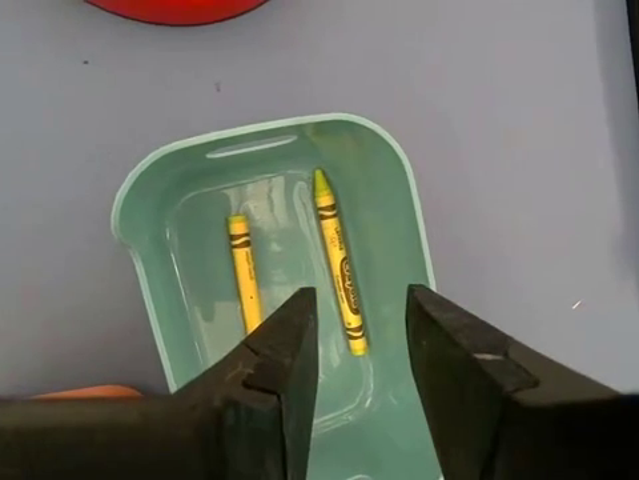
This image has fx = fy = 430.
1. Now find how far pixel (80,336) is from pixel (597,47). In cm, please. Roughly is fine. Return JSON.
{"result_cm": 31}
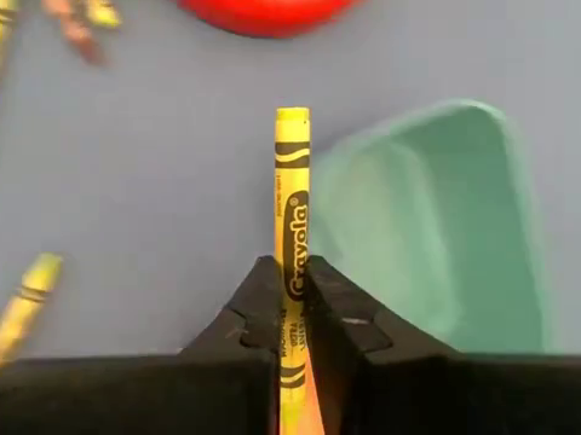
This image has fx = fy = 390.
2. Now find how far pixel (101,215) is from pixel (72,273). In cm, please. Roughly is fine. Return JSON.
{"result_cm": 3}
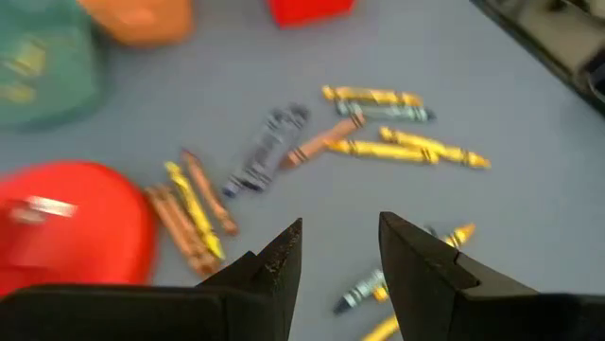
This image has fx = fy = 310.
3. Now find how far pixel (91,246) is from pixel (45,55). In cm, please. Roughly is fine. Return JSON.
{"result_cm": 25}
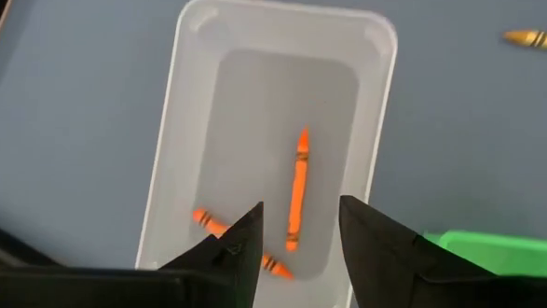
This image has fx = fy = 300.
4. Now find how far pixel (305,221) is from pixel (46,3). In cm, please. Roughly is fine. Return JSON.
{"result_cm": 29}
